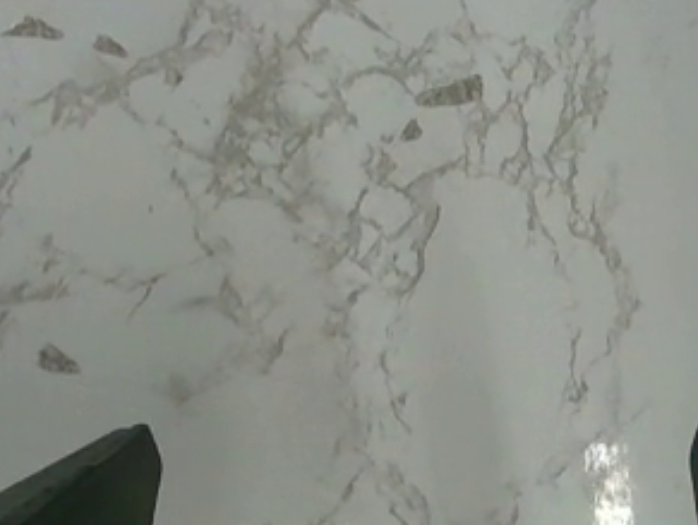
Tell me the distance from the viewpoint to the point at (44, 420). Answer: 0.242 m
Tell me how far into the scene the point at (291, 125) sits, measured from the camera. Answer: 0.287 m
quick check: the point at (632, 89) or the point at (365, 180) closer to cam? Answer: the point at (365, 180)
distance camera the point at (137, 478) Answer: 0.140 m
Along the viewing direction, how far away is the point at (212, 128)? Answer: 0.279 m
